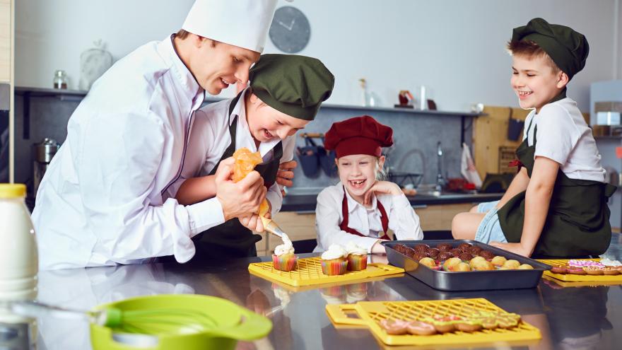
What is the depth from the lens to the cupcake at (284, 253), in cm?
139.6
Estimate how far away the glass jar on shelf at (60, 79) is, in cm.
332.0
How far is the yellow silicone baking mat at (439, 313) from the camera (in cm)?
96.4
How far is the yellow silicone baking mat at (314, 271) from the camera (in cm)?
136.3
